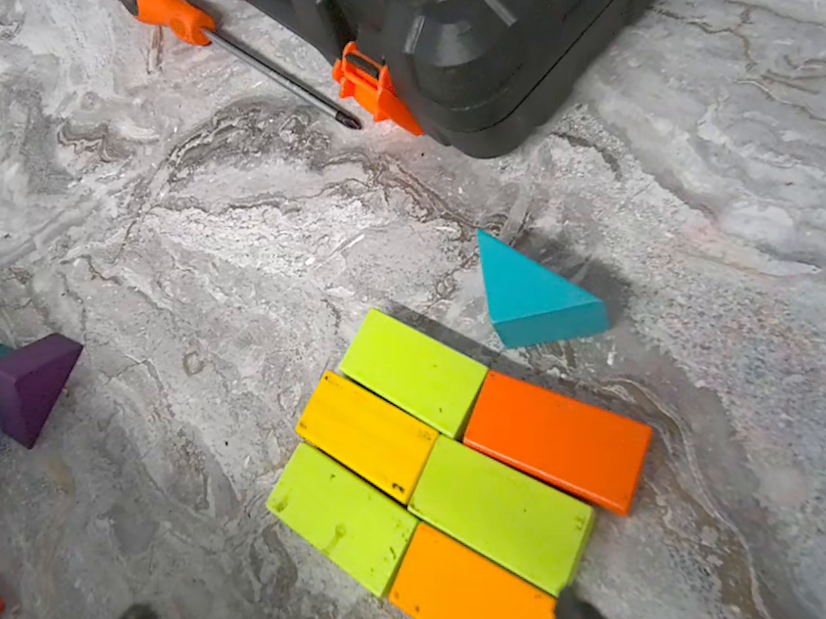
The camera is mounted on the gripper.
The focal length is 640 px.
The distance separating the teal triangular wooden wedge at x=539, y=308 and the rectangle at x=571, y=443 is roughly 5 cm.
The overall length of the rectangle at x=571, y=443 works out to 6 cm.
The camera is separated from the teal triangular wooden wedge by 24 cm.
